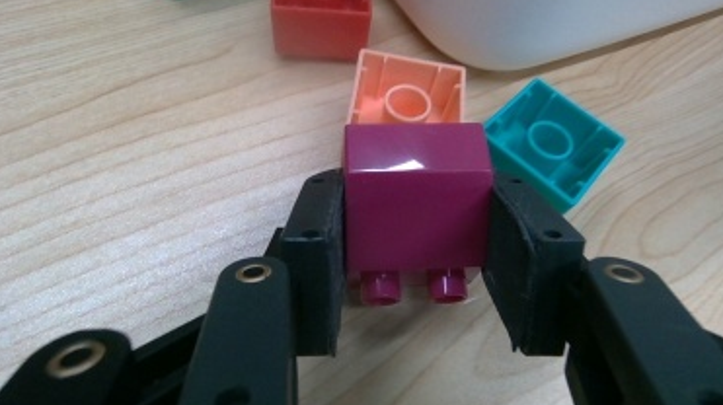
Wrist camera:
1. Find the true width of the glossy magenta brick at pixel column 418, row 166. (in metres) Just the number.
0.028
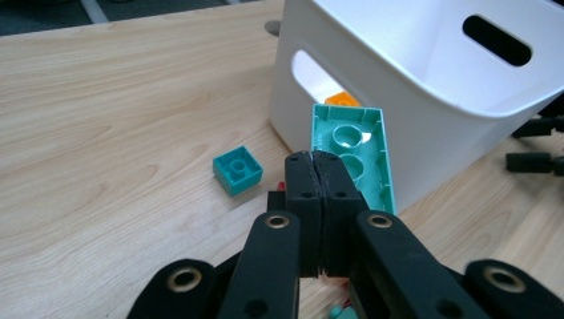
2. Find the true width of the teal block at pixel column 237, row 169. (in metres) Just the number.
0.035
